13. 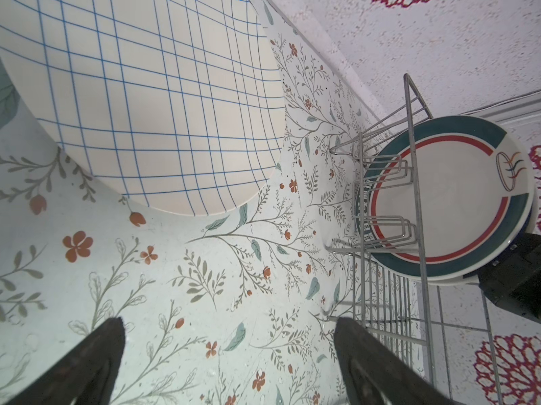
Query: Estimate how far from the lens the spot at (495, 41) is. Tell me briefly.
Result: Close to 454 mm.
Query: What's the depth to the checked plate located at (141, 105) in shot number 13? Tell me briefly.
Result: Estimated at 156 mm.
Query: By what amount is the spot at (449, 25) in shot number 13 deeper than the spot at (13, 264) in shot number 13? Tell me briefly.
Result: My estimate is 319 mm.
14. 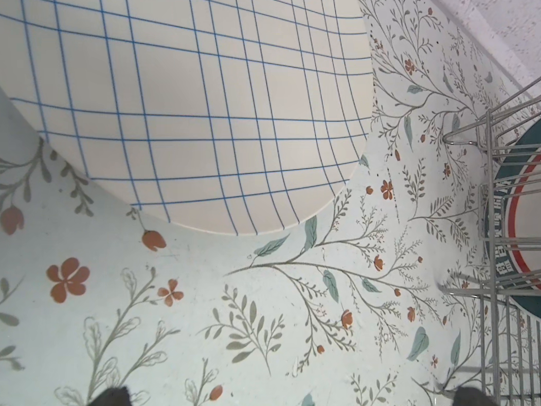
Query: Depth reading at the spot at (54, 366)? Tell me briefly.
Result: Around 147 mm.
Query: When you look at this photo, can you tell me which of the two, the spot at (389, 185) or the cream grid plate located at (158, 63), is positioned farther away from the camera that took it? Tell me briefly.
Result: The more distant is the spot at (389, 185).
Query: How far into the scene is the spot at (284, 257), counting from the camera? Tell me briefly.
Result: It's about 217 mm away.
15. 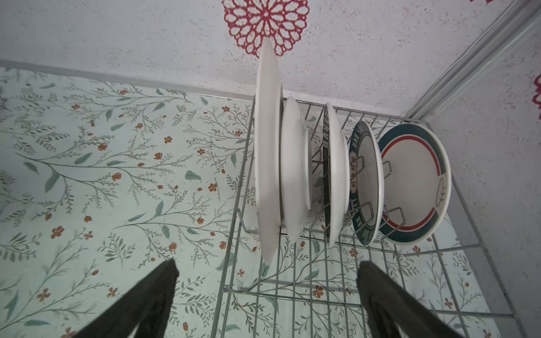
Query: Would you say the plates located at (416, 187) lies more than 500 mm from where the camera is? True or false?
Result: false
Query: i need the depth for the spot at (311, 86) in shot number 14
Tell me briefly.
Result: Estimated at 246 mm.
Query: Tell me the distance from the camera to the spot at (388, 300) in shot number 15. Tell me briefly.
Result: Estimated at 73 mm.
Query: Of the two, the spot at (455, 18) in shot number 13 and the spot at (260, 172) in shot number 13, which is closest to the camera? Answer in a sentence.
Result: The spot at (260, 172) in shot number 13 is the nearer one.
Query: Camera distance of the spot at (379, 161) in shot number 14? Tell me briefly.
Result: 286 mm.
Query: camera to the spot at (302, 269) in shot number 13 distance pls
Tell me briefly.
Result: Roughly 288 mm.
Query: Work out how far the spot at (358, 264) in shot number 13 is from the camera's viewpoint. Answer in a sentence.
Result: The spot at (358, 264) in shot number 13 sits about 404 mm away.
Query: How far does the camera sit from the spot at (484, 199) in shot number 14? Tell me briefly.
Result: About 380 mm.
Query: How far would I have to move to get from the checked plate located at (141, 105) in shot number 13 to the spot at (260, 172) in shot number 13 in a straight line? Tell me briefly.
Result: Approximately 123 mm.
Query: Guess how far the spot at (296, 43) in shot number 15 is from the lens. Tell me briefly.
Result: Approximately 426 mm.
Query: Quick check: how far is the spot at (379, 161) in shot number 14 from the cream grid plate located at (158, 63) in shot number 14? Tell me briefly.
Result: My estimate is 183 mm.
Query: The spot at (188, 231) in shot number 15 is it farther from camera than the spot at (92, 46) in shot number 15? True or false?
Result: false
